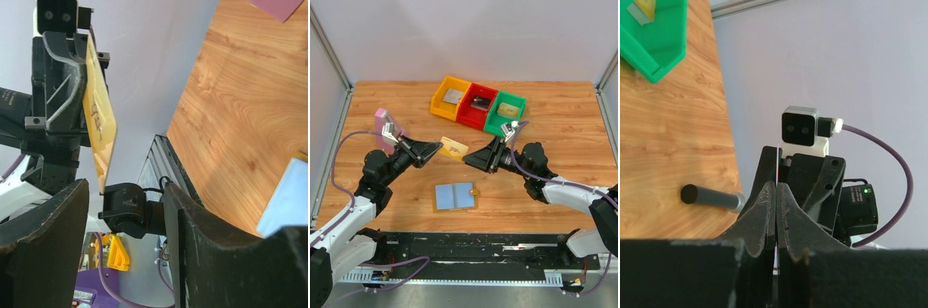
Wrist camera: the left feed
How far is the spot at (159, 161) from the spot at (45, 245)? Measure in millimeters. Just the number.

642

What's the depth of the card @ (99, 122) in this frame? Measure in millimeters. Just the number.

149

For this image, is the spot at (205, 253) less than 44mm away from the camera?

Nope.

